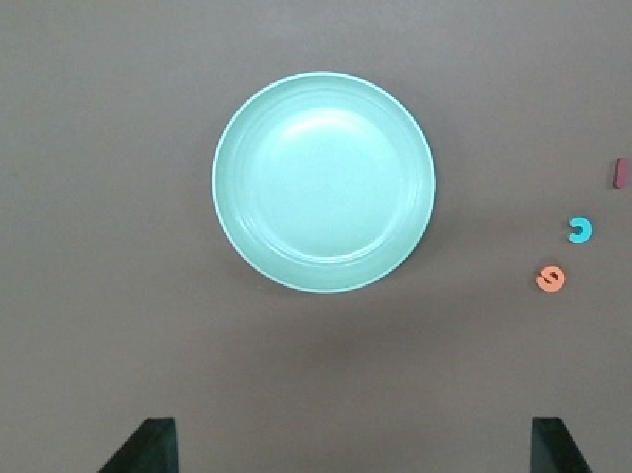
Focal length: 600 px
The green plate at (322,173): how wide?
About 0.197 m, judging by the image.
